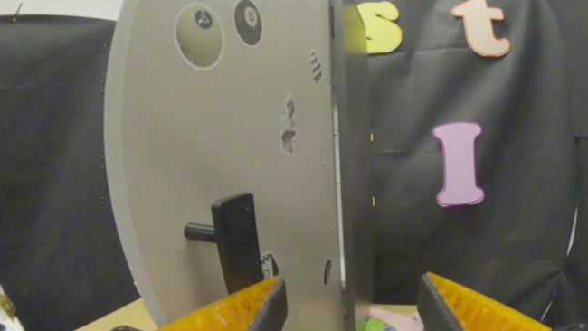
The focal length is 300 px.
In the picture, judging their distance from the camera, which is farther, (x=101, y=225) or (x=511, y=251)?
(x=101, y=225)

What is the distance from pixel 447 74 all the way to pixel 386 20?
1.019ft

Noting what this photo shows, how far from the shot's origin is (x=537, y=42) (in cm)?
68.3

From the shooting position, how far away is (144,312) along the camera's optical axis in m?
0.828

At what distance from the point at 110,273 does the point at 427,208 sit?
1330 millimetres

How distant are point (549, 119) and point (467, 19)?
0.493m

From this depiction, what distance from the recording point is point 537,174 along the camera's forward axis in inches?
28.95

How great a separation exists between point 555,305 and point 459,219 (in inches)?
24.05

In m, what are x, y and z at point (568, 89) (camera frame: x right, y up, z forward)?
(0.914, 0.321, 0.652)

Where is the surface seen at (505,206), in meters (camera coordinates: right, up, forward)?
(0.691, -0.155, 0.791)

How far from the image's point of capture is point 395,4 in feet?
2.888

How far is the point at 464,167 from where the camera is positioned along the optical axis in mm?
836

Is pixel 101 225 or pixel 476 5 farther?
pixel 101 225

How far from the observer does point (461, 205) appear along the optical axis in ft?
2.793

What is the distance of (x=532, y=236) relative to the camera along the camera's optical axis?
29.41 inches

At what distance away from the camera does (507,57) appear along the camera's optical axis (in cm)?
74.2
